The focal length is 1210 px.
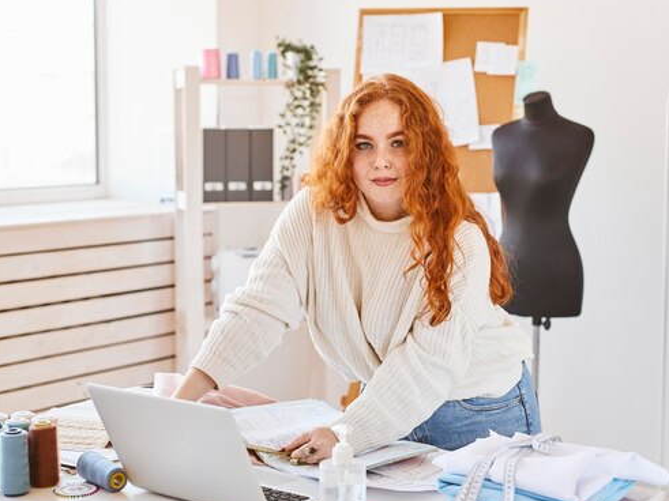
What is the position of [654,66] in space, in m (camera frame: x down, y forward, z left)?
(-0.67, 4.39, -1.16)

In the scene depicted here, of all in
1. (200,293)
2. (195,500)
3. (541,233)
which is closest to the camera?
(195,500)

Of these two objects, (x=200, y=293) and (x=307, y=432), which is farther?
(x=200, y=293)

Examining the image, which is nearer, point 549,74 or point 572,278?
point 572,278

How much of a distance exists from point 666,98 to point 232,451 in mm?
2948

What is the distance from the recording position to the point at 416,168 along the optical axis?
2438 millimetres

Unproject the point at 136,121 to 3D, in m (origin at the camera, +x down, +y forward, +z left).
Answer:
(-0.56, 5.25, 0.86)

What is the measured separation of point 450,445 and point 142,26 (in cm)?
323

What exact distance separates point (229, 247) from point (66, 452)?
298 centimetres

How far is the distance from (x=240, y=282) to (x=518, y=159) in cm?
131

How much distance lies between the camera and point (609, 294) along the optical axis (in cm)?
457

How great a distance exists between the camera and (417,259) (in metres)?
2.40

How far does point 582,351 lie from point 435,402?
2.43 m

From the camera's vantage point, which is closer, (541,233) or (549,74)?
(541,233)

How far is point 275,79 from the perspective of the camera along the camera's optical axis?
4578 mm

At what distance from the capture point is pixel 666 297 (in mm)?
4237

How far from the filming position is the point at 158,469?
203cm

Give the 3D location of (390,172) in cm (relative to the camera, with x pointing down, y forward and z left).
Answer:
(-16, 245, -11)

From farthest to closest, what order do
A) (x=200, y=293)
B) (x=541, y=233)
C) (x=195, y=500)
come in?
(x=200, y=293)
(x=541, y=233)
(x=195, y=500)

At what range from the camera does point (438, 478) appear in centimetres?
202

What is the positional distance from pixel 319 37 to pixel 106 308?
155 cm

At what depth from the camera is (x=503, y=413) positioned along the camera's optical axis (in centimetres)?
252

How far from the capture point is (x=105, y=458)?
7.05ft
